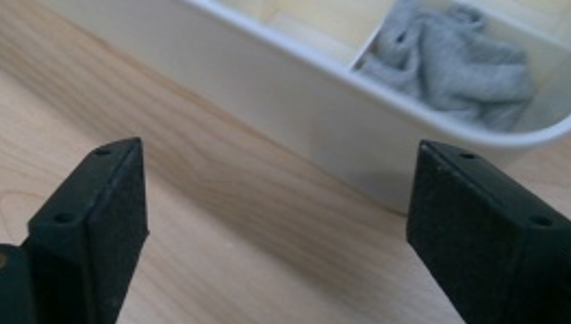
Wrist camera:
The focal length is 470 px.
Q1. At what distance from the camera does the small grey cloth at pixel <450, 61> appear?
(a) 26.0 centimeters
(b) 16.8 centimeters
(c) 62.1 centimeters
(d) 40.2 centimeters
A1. (b) 16.8 centimeters

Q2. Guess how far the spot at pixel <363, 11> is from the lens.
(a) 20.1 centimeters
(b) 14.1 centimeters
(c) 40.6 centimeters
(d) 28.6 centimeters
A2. (a) 20.1 centimeters

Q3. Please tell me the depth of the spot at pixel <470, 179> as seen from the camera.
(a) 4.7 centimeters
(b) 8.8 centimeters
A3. (b) 8.8 centimeters

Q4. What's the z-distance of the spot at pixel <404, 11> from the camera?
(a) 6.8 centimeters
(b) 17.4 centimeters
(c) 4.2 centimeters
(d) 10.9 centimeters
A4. (b) 17.4 centimeters

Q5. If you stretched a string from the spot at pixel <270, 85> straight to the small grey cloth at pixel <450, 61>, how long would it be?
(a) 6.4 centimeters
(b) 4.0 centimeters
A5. (a) 6.4 centimeters

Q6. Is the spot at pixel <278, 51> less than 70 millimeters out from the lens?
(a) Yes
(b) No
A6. (b) No

